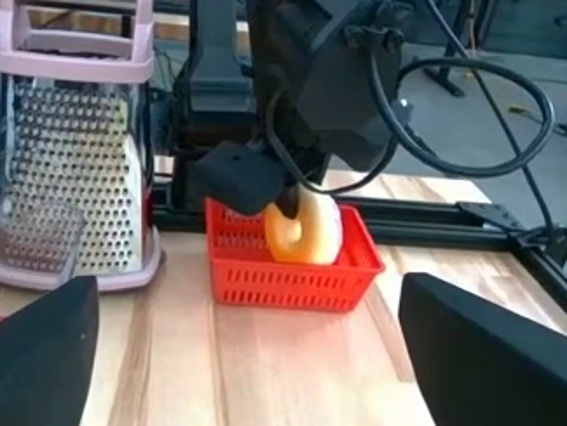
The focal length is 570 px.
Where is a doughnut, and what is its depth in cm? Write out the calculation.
Pixel: (306, 227)
Endpoints: (264, 226), (342, 226)
Span in the image = 342 - 264 = 78 px
Actual span ~ 6.9 cm
Depth = focal length * actual span / span in the image = 570 * 6.9 / 78 = 50.4 cm
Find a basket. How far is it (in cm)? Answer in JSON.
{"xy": [292, 262], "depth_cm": 50.9}
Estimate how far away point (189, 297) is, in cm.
51.3
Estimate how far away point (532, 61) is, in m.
4.800
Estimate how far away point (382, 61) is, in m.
0.315
